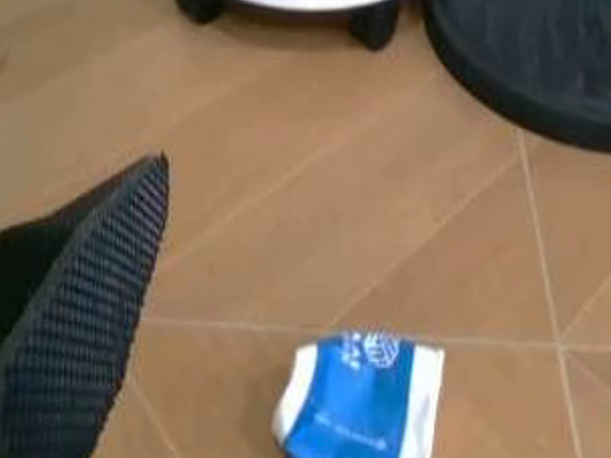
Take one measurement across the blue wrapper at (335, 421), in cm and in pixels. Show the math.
True span ≈ 11.1 cm
Edges: (278, 407), (430, 445)
Span in pixels = √((430 − 278)² + (445 − 407)²) = 157 px
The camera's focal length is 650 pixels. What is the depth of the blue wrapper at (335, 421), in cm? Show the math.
Distance = focal length × true span ÷ span in pixels = 650 × 11.1 ÷ 157 = 46.0 cm
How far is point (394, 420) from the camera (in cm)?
46.8
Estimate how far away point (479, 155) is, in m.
0.70
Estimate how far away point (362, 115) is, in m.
0.74
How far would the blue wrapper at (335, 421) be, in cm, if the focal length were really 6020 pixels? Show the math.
Distance = focal length × true span ÷ span in pixels = 6020 × 11.1 ÷ 157 = 425.6 cm
